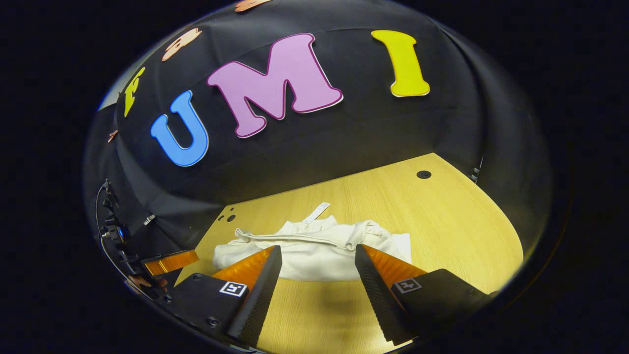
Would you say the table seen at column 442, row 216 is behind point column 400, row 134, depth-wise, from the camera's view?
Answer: No.
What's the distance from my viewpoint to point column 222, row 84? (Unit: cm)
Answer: About 34.5 centimeters.
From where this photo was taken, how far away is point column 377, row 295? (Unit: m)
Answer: About 0.070 meters.
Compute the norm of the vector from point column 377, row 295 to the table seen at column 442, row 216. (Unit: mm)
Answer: About 381 millimeters.
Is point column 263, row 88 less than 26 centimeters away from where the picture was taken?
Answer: No.
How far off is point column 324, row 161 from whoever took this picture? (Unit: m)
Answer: About 0.600 meters.
